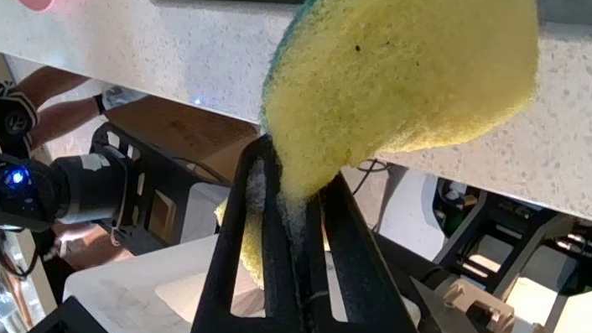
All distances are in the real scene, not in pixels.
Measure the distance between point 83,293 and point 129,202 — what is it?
33.1 cm

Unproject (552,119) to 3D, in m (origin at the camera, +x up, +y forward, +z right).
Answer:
(0.026, 0.311, 0.138)

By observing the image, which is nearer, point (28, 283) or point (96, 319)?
point (96, 319)

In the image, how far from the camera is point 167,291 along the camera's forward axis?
15.35 inches

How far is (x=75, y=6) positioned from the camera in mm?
617

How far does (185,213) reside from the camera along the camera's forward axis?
2.043 feet

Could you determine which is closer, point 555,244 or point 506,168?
point 506,168

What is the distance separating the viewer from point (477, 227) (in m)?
1.042

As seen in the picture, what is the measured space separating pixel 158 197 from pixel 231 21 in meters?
0.288

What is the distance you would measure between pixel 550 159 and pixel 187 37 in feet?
1.056

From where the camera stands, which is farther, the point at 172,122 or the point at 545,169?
the point at 172,122

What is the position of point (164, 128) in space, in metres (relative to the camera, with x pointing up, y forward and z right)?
(0.121, 1.676, -0.418)

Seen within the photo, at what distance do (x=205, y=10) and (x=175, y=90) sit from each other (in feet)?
0.342

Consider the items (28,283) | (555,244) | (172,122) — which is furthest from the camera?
(172,122)

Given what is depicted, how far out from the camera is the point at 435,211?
1.171 meters

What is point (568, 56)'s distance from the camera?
0.293 metres

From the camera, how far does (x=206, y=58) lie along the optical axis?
1.608 feet

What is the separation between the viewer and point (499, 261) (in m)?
0.995

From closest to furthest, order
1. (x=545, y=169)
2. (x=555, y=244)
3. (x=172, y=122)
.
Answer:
1. (x=545, y=169)
2. (x=555, y=244)
3. (x=172, y=122)

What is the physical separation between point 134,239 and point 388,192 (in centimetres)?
71.0

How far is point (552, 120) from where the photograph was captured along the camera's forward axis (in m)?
0.311

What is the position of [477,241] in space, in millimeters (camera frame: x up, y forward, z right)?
(-138, 1044, 332)

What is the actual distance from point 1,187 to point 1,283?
120.3 cm
